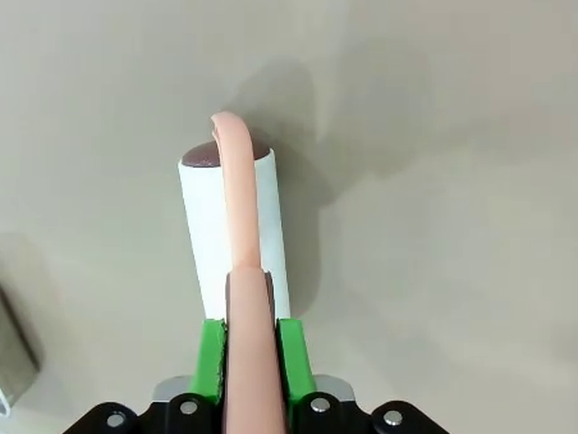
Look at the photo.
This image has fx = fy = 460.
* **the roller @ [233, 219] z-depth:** 169 millimeters
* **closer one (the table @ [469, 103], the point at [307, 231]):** the table @ [469, 103]
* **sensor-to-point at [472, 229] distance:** 216 millimeters
